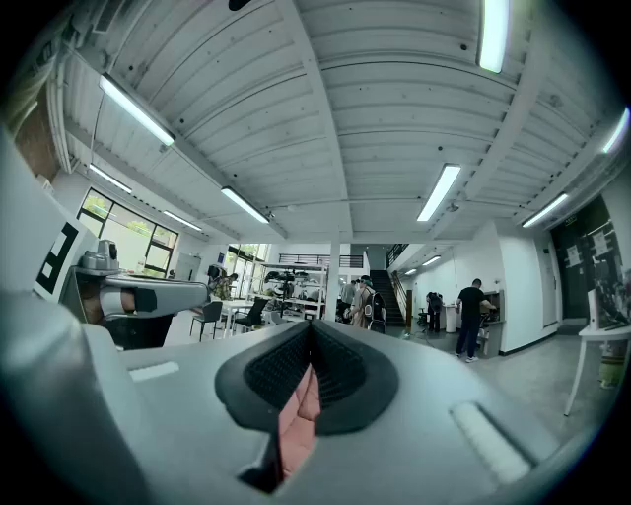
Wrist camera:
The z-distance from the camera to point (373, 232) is 3.64 m.
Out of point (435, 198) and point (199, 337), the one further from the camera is point (199, 337).
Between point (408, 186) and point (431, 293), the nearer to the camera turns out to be point (408, 186).
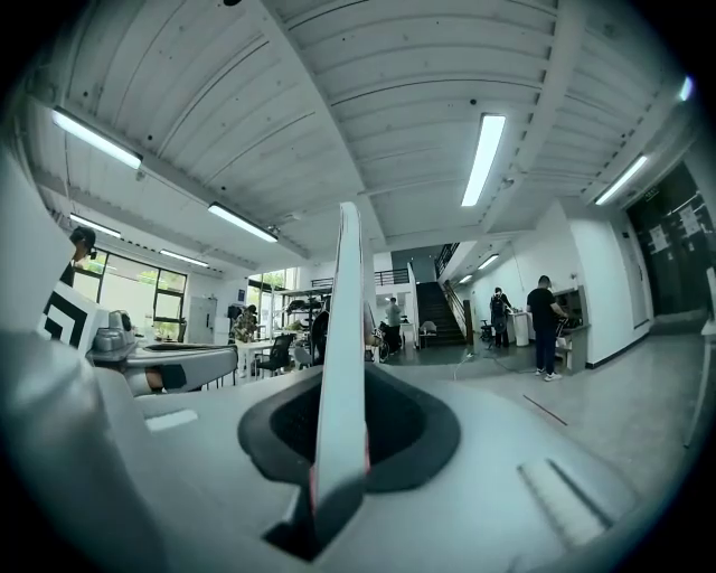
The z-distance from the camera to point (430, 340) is 3.88 m.
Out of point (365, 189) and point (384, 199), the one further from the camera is point (384, 199).
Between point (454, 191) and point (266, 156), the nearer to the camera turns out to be point (266, 156).
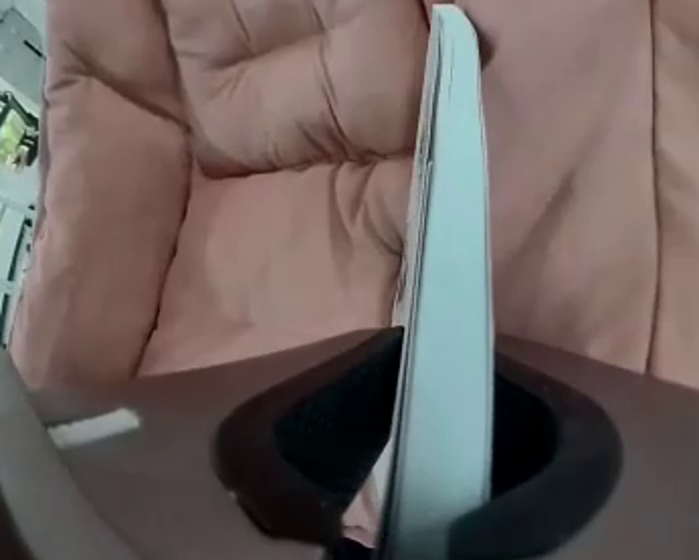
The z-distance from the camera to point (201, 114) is 0.35 m.
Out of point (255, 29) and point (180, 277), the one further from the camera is point (180, 277).
